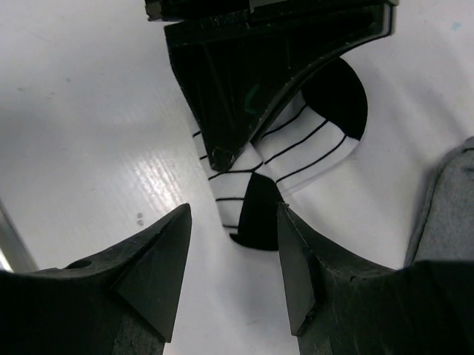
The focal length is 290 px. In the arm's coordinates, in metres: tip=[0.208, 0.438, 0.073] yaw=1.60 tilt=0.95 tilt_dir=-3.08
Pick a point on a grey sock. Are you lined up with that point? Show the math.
Grey sock: pixel (443, 236)
Where the gripper would land if lowered straight down: (236, 210)
Offset right in the picture ≈ 0.136 m
Offset up in the picture ≈ -0.017 m
Picture right, in the arm's axes = (cos(yaw), sin(yaw)) = (cos(1.60), sin(1.60)) = (-0.029, 1.000)
Picture up, in the arm's axes = (-sin(yaw), cos(yaw)) = (-1.000, -0.029)
Move = offset right × picture right + offset up × picture up = 0.136 × (-0.029, 1.000) + (-0.017) × (-1.000, -0.029) = (0.013, 0.136) m
Goal = tip + move = (0.208, 0.438) + (0.013, 0.136) = (0.221, 0.574) m
Distance to move = √(0.013² + 0.136²) = 0.137 m
Lined up (within 0.02 m)? 0.137 ≥ 0.02, so no
